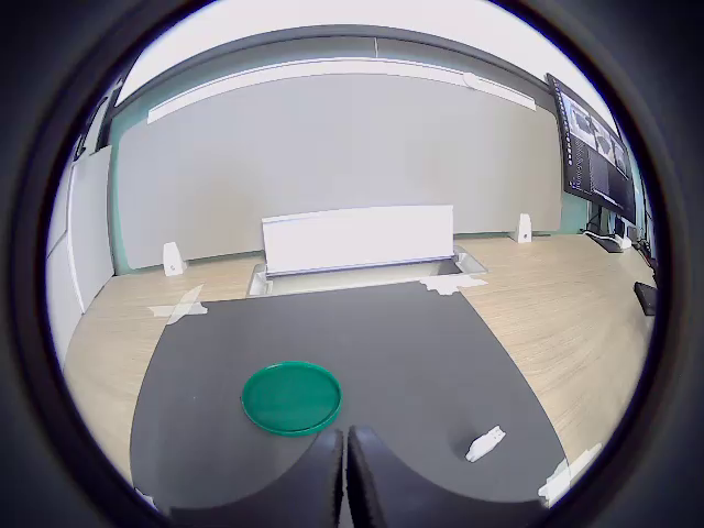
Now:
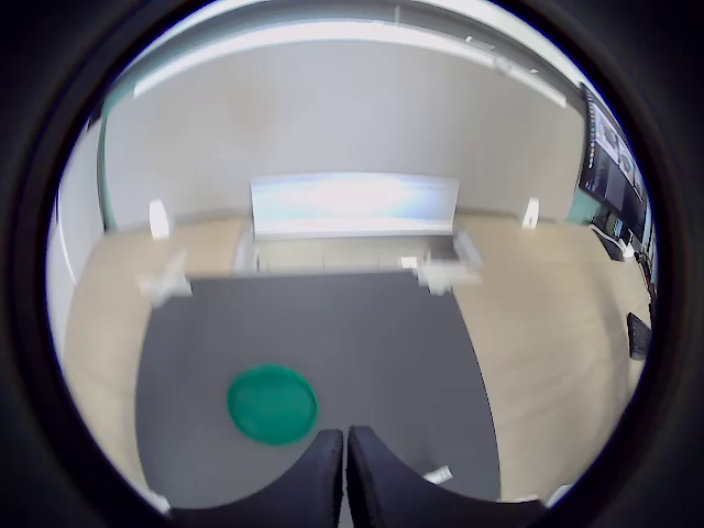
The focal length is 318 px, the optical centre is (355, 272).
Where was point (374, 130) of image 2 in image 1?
[369, 164]
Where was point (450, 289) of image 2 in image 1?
[458, 289]
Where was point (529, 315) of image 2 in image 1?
[539, 301]
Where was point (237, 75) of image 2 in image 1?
[243, 115]
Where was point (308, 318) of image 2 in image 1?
[325, 324]
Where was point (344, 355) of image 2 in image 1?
[365, 349]
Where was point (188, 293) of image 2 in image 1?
[203, 311]
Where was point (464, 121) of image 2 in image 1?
[447, 145]
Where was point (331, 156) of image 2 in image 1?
[333, 192]
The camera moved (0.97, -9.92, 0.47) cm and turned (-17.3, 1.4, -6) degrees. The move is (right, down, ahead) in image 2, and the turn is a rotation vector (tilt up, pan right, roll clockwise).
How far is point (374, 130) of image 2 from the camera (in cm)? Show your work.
In image 1: (369, 164)
Lens distortion: too large to triangulate
Depth ≈ 38.4 cm
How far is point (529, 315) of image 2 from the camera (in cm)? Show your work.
In image 1: (539, 301)
Lens distortion: too large to triangulate
Depth ≈ 35.3 cm
